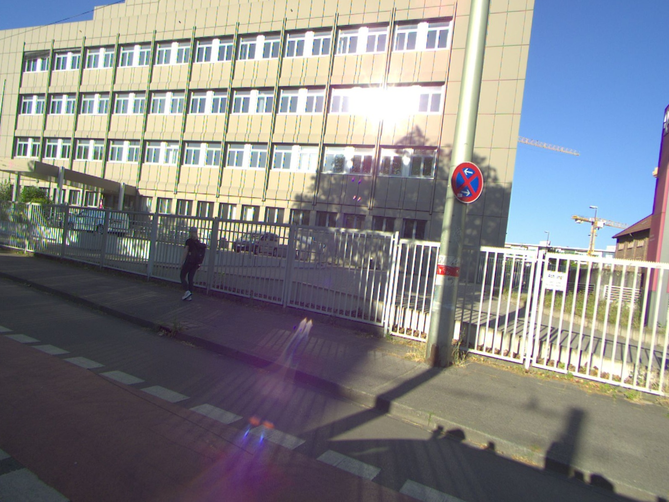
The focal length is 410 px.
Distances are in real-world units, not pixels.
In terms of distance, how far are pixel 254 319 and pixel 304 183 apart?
1051 inches

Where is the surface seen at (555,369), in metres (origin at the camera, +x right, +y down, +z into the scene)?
(3.48, 1.80, 6.56)

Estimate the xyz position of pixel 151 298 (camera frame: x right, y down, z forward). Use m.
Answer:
(-4.28, 1.07, 9.51)

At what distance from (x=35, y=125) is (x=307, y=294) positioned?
50508 millimetres

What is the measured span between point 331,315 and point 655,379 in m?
5.41

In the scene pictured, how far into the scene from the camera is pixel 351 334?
806 centimetres

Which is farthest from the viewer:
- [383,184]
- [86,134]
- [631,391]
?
[86,134]

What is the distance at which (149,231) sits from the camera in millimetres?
12007

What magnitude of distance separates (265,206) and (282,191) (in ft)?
6.38

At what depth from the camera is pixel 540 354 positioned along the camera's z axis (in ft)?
23.4

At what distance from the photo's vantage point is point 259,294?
385 inches

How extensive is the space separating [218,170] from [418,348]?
32.7 meters

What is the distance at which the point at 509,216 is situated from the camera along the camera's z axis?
29.0 meters

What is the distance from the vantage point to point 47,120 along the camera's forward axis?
44.6 m

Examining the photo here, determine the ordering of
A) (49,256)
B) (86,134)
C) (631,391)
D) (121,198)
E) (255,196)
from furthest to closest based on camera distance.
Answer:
(86,134) > (121,198) > (255,196) > (49,256) > (631,391)

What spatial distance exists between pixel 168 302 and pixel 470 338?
21.4 feet

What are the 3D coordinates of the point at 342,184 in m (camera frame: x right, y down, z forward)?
(0.61, -5.11, 33.09)

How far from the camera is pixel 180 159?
38298 millimetres

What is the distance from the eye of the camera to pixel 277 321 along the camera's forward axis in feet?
27.9

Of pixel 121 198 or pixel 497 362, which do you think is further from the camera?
pixel 121 198

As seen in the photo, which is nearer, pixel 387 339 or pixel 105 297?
pixel 387 339

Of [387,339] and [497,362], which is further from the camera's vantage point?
[387,339]

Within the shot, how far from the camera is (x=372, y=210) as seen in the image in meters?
32.1
